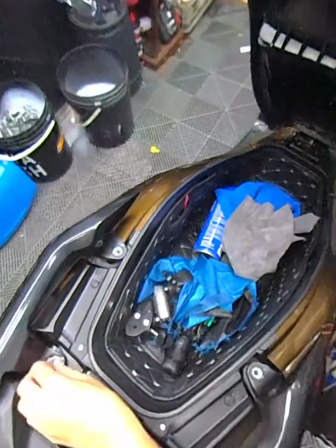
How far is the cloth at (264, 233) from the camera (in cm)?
69.0
